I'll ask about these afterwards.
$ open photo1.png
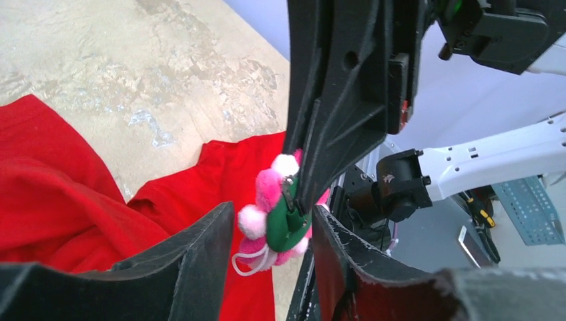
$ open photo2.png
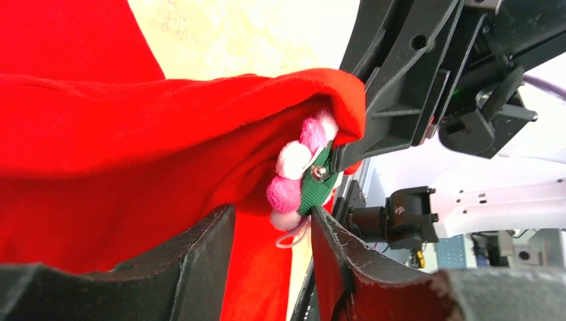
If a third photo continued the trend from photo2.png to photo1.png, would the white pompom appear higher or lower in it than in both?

Lower

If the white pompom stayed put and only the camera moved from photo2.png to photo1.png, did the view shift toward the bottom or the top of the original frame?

The top

